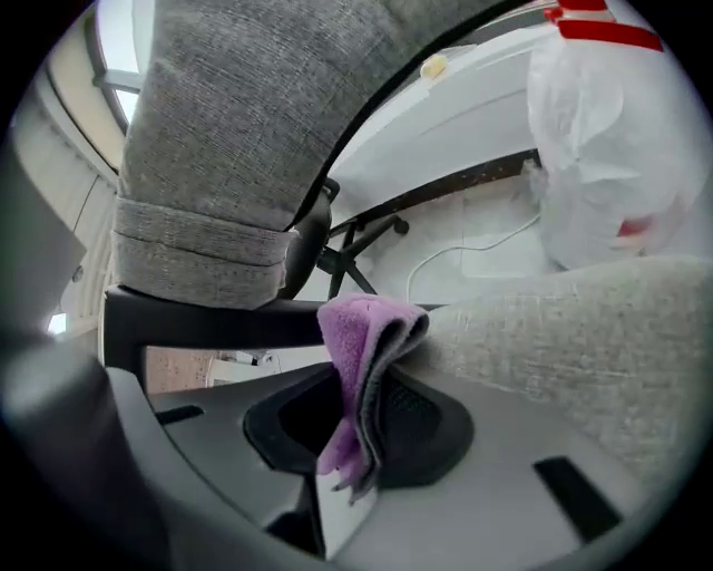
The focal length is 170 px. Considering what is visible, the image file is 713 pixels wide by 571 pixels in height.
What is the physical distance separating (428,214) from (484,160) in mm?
347

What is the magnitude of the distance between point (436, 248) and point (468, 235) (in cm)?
14.3

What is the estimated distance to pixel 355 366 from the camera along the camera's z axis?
0.090 meters

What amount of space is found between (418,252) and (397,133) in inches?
19.77

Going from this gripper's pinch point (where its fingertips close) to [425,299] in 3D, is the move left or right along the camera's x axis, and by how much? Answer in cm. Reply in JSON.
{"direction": "right", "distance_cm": 27.2}

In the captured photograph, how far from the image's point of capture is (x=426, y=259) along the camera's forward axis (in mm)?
703

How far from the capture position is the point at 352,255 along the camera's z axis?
0.891 metres

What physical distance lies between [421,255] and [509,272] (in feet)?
1.203

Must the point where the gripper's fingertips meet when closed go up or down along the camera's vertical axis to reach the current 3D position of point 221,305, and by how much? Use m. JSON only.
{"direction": "up", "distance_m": 0.036}

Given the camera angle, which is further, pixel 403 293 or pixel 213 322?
pixel 403 293

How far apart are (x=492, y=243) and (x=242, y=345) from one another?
2.329ft

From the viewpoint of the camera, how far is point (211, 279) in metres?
0.086

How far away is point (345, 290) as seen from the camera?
108.5cm

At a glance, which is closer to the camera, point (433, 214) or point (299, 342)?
point (299, 342)

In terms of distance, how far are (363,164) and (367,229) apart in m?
0.479

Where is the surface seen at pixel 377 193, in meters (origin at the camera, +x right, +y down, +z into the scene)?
(0.091, -0.465, 0.834)

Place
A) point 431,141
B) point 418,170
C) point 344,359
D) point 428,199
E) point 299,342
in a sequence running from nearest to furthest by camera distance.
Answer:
point 344,359
point 299,342
point 431,141
point 418,170
point 428,199

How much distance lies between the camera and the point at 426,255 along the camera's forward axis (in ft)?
2.327

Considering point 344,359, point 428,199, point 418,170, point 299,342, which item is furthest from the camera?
point 428,199

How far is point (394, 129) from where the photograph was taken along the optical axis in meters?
0.481

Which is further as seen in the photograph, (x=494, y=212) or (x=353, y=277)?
(x=353, y=277)

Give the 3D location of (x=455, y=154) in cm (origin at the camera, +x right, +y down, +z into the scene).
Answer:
(35.7, -47.4, 49.1)

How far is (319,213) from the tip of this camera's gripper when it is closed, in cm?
44.2

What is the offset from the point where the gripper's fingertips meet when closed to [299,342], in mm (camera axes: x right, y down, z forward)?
(-44, -1, 26)

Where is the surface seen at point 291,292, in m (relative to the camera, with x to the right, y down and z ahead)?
(-0.255, 0.045, 0.596)

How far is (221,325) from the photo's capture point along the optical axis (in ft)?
0.318

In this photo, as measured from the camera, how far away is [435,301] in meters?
0.618
